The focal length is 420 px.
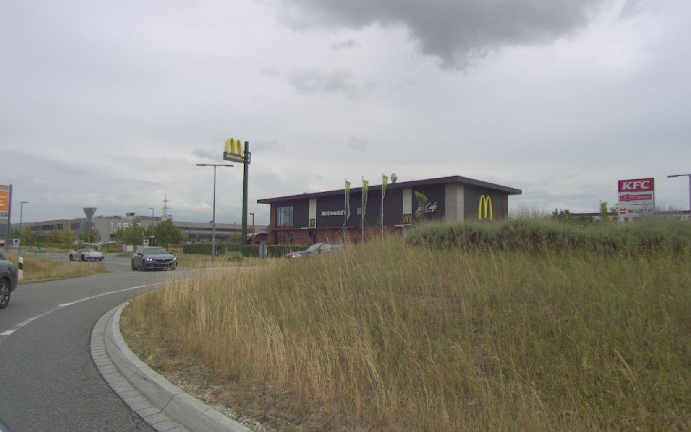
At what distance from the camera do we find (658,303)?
5185 mm

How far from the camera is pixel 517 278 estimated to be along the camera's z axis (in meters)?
6.85

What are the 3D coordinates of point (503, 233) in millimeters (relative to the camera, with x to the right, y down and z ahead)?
(3838, 413, 10375)

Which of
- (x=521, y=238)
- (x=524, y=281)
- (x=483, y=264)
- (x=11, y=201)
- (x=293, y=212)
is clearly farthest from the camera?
(x=293, y=212)

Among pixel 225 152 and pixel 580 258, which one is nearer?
pixel 580 258

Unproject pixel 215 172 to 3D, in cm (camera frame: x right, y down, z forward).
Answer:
(-914, -299, 2911)

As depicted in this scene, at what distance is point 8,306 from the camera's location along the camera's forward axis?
361 inches

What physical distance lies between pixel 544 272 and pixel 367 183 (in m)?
47.7

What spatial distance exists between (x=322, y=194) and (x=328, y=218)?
154 inches

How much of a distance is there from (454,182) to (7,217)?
150ft

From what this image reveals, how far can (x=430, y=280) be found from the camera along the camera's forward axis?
290 inches

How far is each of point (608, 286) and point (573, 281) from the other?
1.53ft

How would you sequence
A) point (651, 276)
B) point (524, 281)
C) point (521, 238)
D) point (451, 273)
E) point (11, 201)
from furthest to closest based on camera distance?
1. point (11, 201)
2. point (521, 238)
3. point (451, 273)
4. point (524, 281)
5. point (651, 276)

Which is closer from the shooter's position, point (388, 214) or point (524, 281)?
point (524, 281)

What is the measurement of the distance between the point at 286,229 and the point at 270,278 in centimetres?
5940

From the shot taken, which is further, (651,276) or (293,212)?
(293,212)

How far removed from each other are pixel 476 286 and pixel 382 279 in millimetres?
1706

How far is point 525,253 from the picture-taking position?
29.0 ft

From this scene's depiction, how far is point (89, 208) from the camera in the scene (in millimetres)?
23396

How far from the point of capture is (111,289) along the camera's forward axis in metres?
13.4

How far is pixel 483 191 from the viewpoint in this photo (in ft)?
176

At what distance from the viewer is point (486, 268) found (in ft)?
23.4

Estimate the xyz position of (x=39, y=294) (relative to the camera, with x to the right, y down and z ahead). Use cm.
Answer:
(-861, 216, 1145)
